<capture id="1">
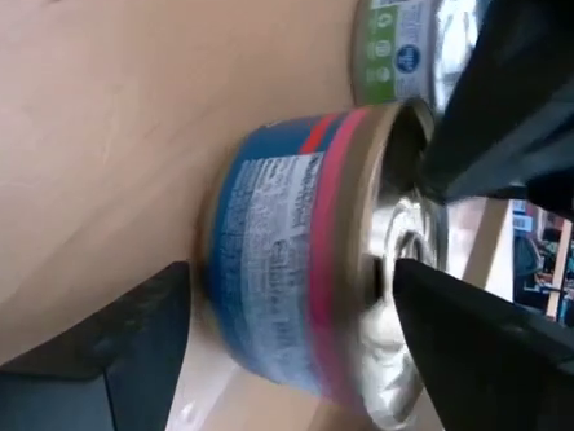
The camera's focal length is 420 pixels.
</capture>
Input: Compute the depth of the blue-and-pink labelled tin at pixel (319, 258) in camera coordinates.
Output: 9.8 centimetres
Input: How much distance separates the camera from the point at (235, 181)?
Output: 11.1 centimetres
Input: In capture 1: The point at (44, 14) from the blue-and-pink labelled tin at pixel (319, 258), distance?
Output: 7.2 centimetres
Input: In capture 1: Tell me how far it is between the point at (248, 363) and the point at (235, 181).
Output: 5.1 centimetres
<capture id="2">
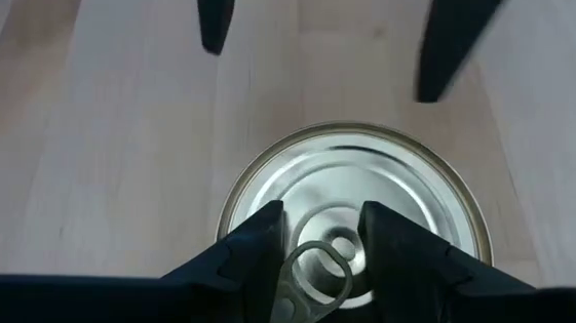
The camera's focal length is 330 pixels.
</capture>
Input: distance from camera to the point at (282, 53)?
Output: 16.5 centimetres
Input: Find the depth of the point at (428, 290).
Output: 6.5 centimetres
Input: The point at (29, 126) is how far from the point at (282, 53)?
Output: 12.9 centimetres
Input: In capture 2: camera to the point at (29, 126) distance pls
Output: 16.3 centimetres
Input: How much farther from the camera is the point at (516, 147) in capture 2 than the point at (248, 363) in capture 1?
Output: 2.2 centimetres
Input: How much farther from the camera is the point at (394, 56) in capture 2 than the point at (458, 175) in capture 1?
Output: 4.3 centimetres
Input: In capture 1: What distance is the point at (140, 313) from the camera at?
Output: 7.3 centimetres
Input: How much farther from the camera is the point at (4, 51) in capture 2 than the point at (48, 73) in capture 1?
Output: 11.0 centimetres
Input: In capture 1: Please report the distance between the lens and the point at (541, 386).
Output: 6.2 centimetres
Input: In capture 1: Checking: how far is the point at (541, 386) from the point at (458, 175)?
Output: 6.5 centimetres
